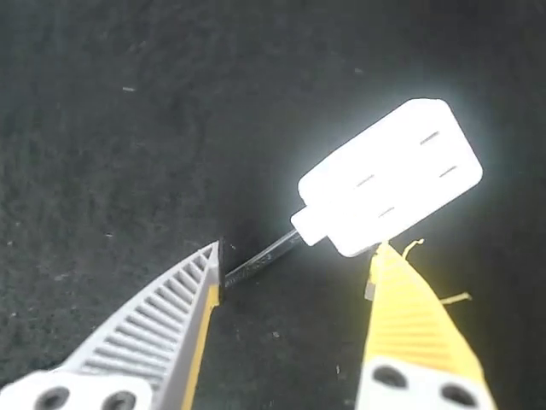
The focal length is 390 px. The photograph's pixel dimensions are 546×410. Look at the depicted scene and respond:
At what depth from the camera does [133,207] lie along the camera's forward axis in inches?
5.09

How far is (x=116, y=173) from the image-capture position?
0.418 feet

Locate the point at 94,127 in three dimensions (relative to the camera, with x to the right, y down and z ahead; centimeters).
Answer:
(-5.4, -2.3, 12.5)

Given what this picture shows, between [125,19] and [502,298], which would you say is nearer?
[125,19]

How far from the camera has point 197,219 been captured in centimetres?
13.1

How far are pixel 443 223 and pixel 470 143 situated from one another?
0.094 ft

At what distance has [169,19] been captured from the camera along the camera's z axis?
0.399 ft

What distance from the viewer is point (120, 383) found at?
71 millimetres

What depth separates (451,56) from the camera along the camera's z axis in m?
0.13

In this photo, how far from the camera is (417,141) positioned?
4.16 inches

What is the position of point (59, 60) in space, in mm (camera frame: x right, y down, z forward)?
(-64, -43, 122)

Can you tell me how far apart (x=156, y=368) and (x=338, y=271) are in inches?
3.01

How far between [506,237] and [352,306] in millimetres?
60

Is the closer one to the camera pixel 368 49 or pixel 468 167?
pixel 468 167

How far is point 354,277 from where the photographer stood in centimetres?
13.8

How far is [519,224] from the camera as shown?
0.455ft

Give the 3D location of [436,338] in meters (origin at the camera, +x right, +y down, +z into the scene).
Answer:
(0.037, 0.030, 0.084)

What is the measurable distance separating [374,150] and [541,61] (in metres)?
0.07

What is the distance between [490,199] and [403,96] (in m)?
0.05

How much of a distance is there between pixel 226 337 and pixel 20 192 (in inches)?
3.33
